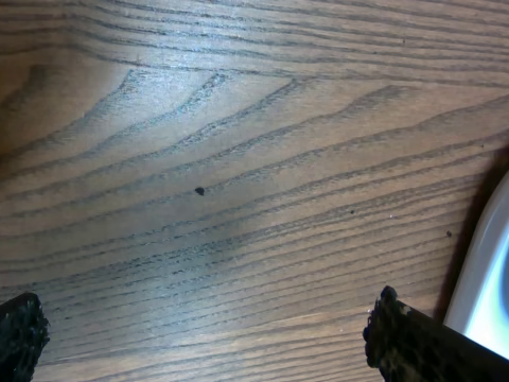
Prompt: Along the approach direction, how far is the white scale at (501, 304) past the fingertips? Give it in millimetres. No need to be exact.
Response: 80

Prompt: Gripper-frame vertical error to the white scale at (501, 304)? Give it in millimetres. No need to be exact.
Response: down: 75

